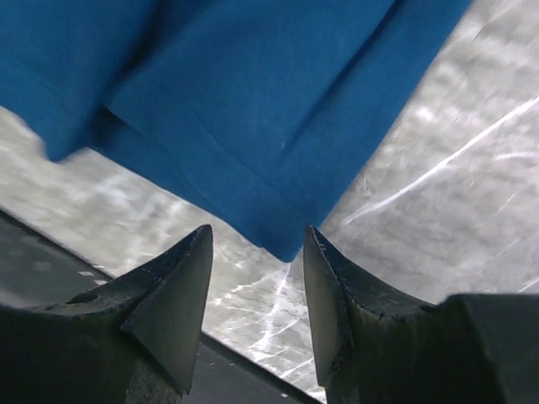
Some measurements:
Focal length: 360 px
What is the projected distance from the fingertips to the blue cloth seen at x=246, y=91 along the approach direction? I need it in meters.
0.058 m in the pointing direction.
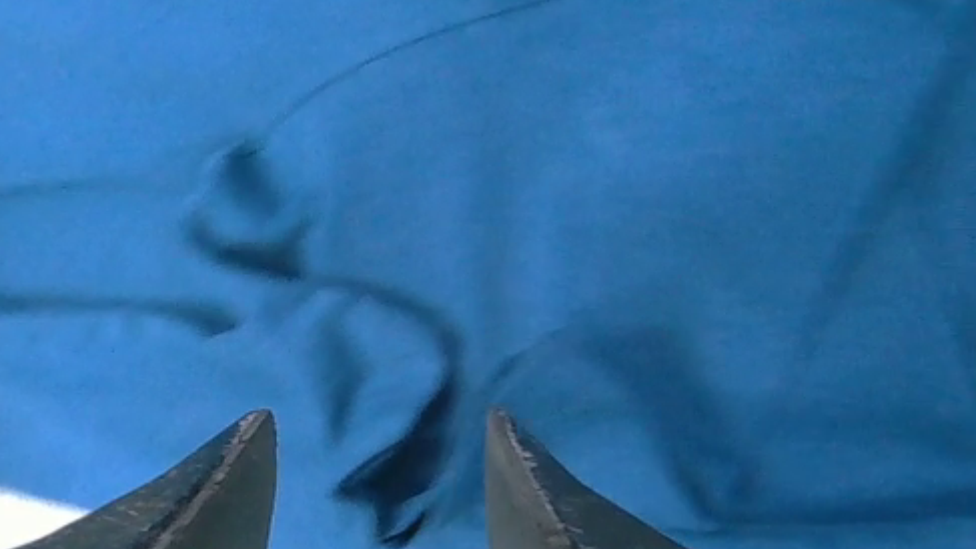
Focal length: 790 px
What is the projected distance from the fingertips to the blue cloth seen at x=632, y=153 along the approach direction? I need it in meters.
0.084 m in the pointing direction.
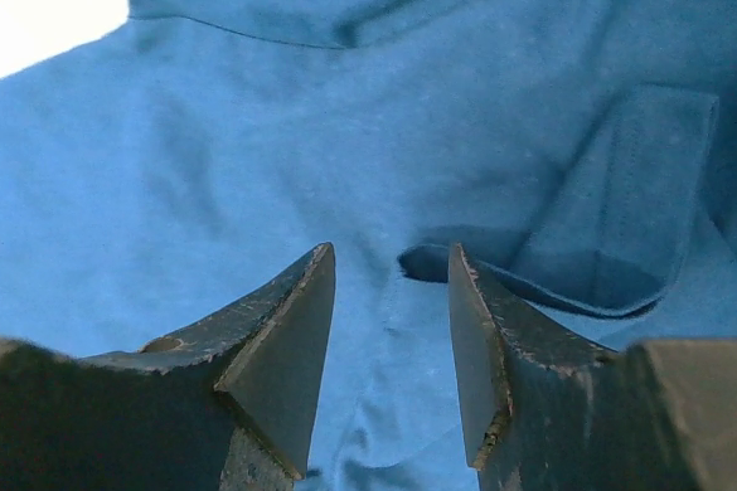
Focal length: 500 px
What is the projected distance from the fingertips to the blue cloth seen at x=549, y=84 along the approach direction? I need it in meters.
0.049 m in the pointing direction.
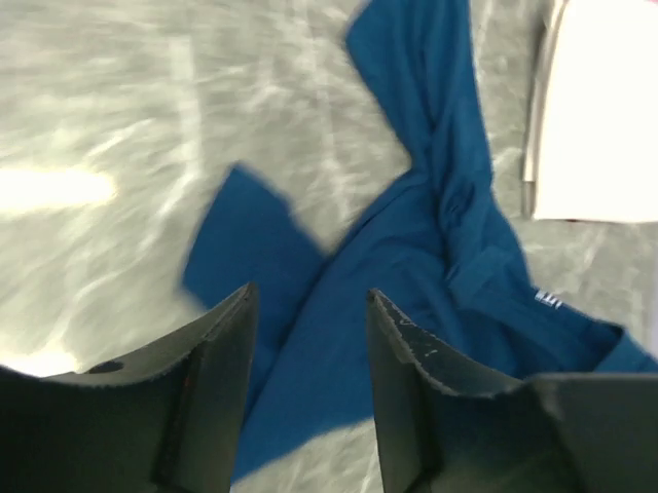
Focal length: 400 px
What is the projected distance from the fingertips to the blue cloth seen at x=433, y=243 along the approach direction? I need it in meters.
0.162 m in the pointing direction.
